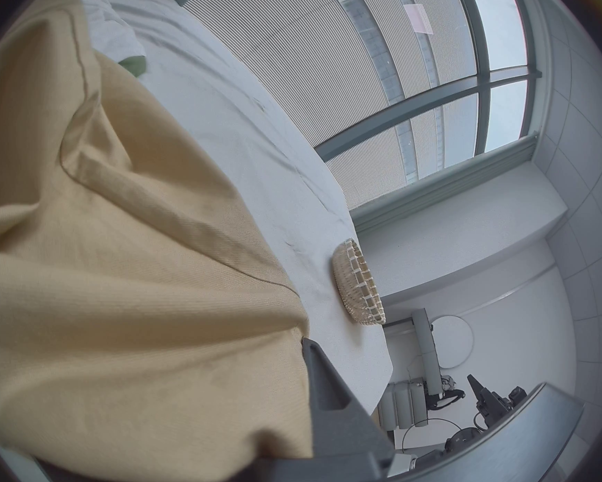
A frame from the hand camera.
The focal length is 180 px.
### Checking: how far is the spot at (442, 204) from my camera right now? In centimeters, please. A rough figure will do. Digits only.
165

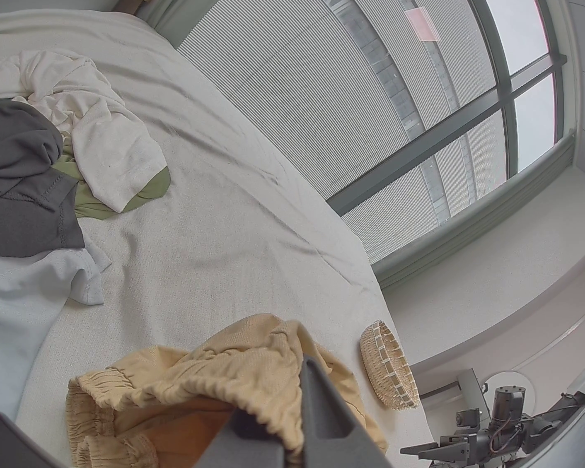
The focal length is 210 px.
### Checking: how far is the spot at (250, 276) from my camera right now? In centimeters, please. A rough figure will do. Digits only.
35

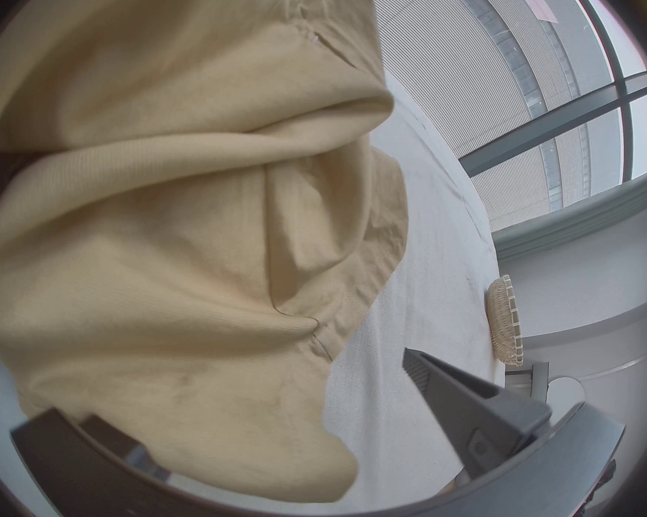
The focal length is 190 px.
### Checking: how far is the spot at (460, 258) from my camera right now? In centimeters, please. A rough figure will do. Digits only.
36

